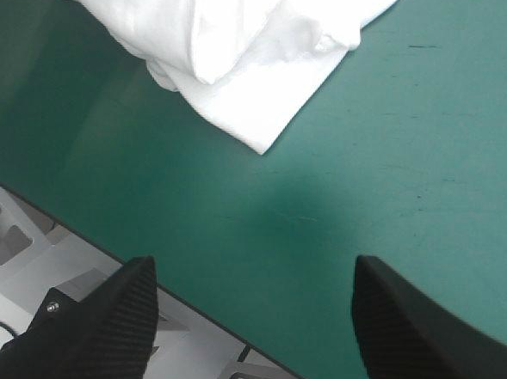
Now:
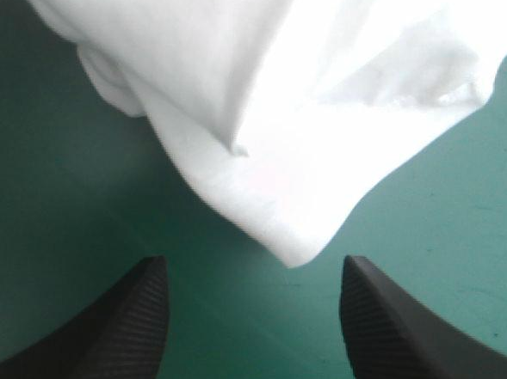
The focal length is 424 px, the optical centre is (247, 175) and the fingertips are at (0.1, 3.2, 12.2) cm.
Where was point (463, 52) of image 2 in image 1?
[310, 21]
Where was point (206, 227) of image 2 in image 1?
[215, 141]
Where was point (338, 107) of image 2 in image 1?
[270, 66]
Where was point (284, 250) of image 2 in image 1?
[254, 143]
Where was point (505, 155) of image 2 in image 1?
[393, 79]
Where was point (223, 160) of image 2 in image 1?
[207, 94]
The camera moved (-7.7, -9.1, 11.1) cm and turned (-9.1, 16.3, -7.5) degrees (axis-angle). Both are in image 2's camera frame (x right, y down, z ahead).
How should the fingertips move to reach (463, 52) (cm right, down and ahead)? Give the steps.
In image 1: (310, 21)
Lens distortion: small
Without the rotation = (310, 21) rotated by (9.1, -16.3, 7.5) degrees = (214, -57)
Parallax in x = 214 - 463 = -249 px
Pixels from centre = 214 - 247 = -33 px
Depth = (focal length * move right - pixels from centre * move ahead) / parallax = (424 * (-7.7) - (-33) * 11.1) / (-249) = (-3264.8 - (-366.3)) / (-249) = -2898.5 / (-249) = 11.6 cm
Right of the camera = (x - centre x) * depth / focal length = (463 - 247) * 11.6 / 424 = 5.9 cm
Down from the camera = (y - centre y) * depth / focal length = (52 - 175) * 11.6 / 424 = -3.4 cm
Offset = (right, down, depth) - fingertips = (5.9, -3.4, 11.6) - (0.1, 3.2, 12.2) = (5.8, -6.6, -0.6) cm
Between the fingers? no
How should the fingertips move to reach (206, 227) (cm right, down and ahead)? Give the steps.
In image 1: (215, 141)
Lens distortion: small
Without the rotation = (215, 141) rotated by (9.1, -16.3, 7.5) degrees = (95, 54)
Parallax in y = 54 - 227 = -173 px
Pixels from centre = 54 - 175 = -121 px
Depth = (focal length * move down - pixels from centre * move ahead) / parallax = (424 * (-9.1) - (-121) * 11.1) / (-173) = (-3858.4 - (-1343.1)) / (-173) = -2515.3 / (-173) = 14.5 cm
Right of the camera = (x - centre x) * depth / focal length = (206 - 247) * 14.5 / 424 = -1.4 cm
Down from the camera = (y - centre y) * depth / focal length = (227 - 175) * 14.5 / 424 = 1.8 cm
Offset = (right, down, depth) - fingertips = (-1.4, 1.8, 14.5) - (0.1, 3.2, 12.2) = (-1.5, -1.4, 2.3) cm
Between the fingers? no
